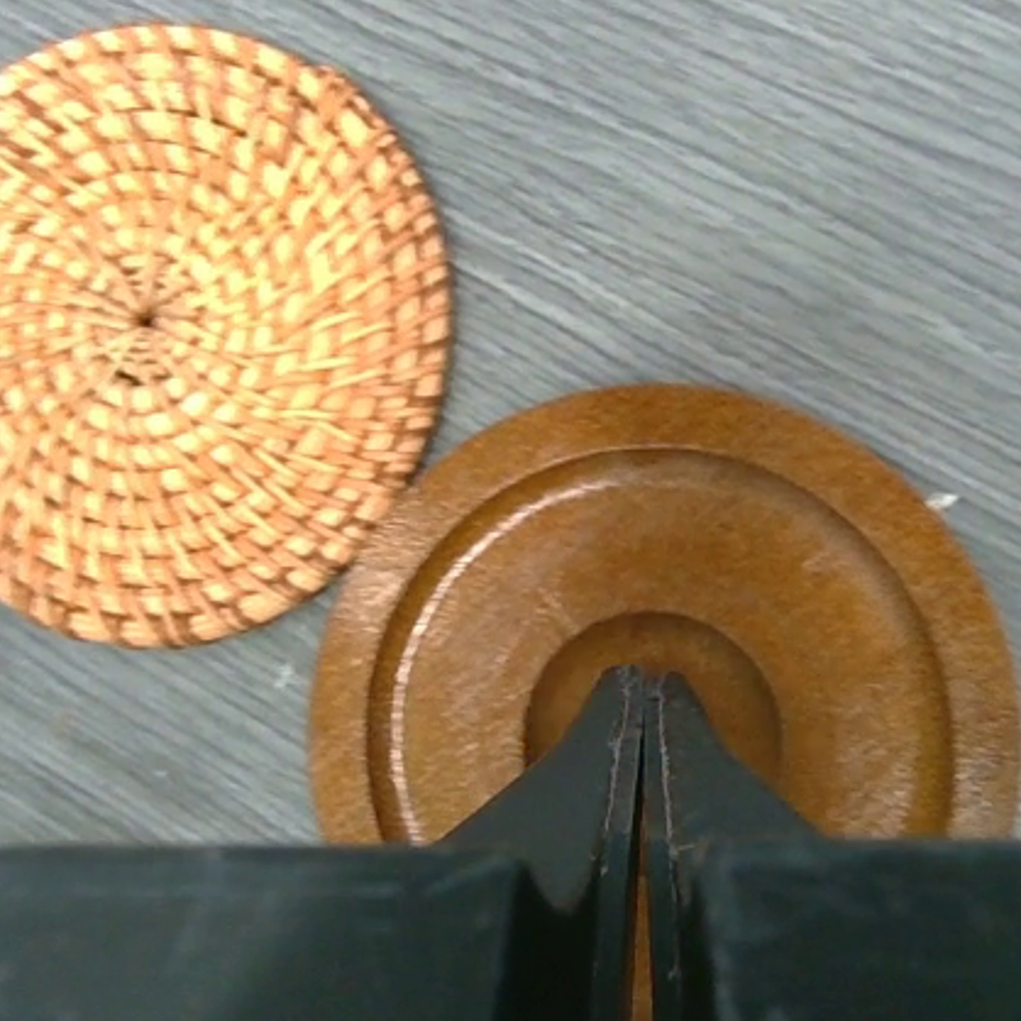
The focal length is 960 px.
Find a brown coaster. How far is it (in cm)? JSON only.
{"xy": [699, 531], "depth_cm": 15.0}
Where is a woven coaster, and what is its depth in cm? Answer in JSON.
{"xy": [172, 284], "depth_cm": 16.0}
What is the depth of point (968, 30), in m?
0.15
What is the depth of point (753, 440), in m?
0.15
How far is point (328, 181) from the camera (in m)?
0.16
